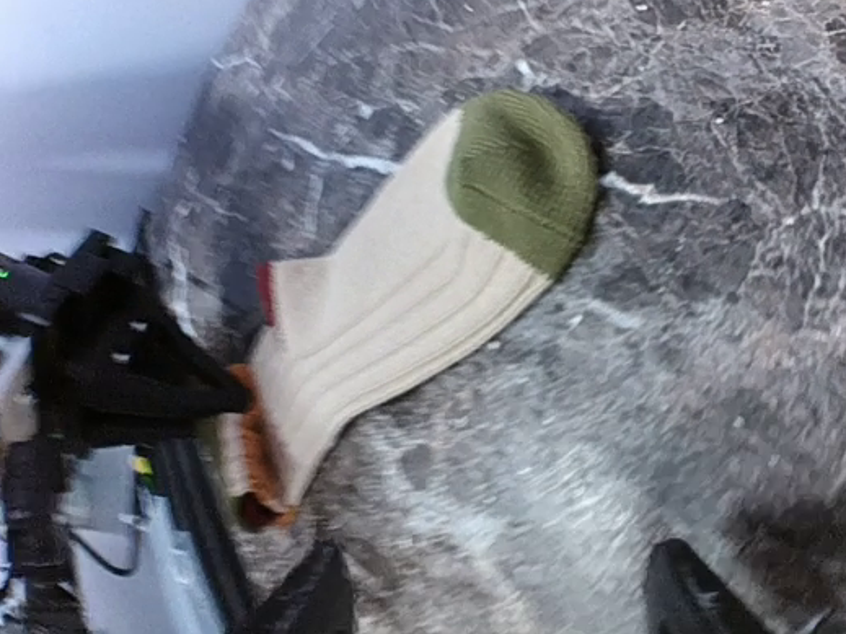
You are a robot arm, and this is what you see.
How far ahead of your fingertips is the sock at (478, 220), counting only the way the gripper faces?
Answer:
0.096 m.
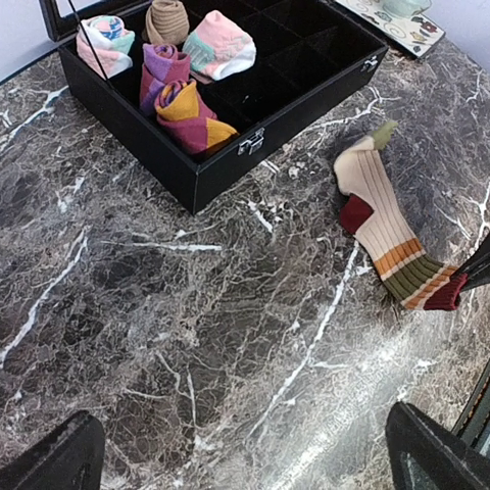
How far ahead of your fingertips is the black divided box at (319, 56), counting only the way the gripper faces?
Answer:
0.394 m.
